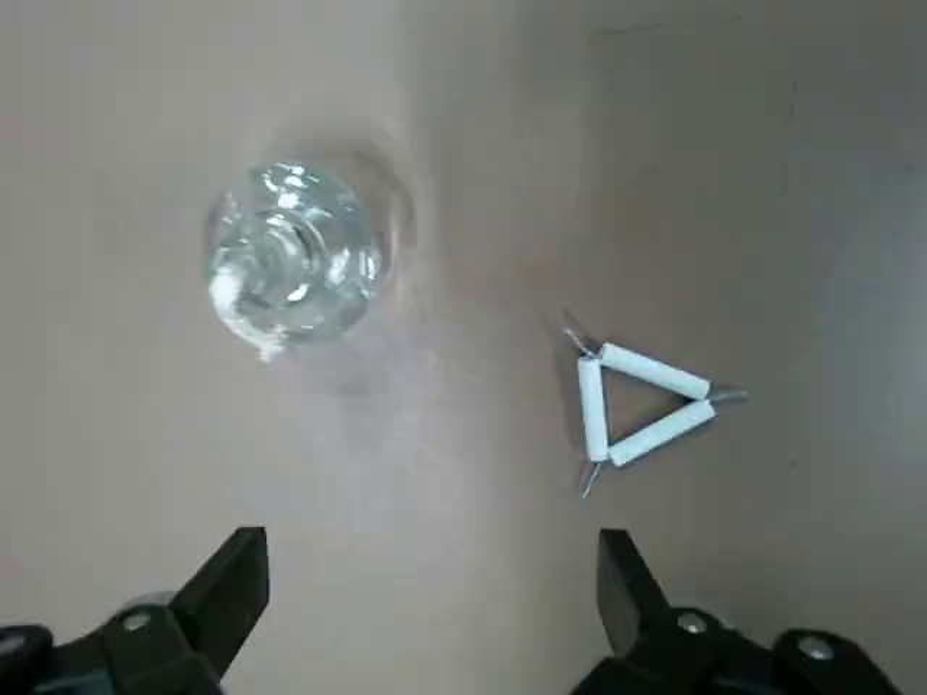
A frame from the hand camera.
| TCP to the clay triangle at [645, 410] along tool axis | 0.139 metres |
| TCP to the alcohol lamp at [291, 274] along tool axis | 0.076 metres |
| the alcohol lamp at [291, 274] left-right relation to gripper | left |
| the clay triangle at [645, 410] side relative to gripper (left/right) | right |
